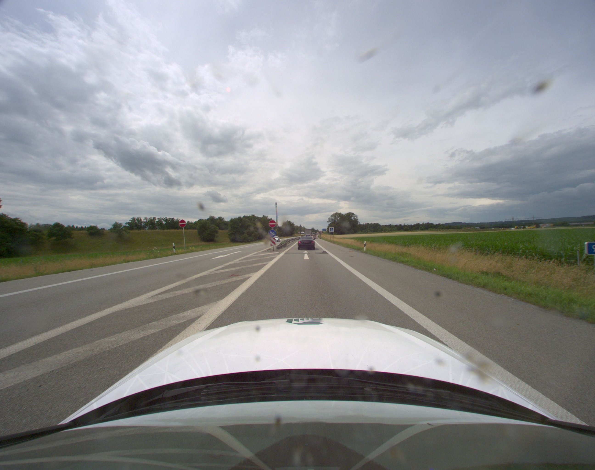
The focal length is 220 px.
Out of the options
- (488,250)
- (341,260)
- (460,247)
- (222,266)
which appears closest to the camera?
(222,266)

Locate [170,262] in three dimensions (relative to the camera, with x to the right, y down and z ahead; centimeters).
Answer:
(-775, 169, 1314)

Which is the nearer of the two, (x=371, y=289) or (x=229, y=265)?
(x=371, y=289)

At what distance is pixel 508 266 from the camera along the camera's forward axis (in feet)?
38.6

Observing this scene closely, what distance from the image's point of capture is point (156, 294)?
586 cm

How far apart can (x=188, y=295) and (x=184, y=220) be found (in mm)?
19718

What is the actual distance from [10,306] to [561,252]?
22.3 m

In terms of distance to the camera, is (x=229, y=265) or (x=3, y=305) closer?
(x=3, y=305)

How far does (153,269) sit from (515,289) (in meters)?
13.0

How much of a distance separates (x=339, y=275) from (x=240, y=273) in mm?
3939

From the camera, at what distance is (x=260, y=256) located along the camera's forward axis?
642 inches

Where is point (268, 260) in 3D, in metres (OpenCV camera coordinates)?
(-2.03, 1.63, 13.48)

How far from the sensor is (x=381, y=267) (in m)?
10.4

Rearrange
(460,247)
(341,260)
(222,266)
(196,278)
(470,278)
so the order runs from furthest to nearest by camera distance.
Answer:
(460,247)
(341,260)
(222,266)
(196,278)
(470,278)

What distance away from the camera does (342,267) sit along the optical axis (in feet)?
35.0

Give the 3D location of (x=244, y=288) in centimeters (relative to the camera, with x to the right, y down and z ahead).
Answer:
(-166, 156, 641)

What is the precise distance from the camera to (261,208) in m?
22.4

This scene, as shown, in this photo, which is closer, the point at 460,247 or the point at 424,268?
the point at 424,268

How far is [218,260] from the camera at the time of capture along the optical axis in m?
14.2

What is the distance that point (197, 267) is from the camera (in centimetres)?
1088

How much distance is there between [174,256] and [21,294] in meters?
11.6

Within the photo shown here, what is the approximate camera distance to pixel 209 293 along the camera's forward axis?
588cm

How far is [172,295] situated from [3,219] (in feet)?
414
